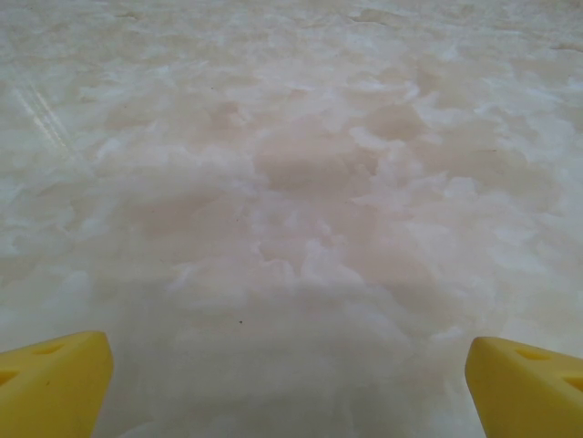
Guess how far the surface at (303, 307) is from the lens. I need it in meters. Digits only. 0.156
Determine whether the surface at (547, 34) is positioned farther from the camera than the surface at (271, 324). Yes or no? Yes
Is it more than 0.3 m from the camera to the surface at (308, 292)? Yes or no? No
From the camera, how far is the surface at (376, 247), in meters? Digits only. 0.174
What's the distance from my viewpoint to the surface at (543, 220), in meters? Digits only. 0.183
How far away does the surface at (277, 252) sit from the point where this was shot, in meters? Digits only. 0.173
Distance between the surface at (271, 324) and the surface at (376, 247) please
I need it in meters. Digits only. 0.063
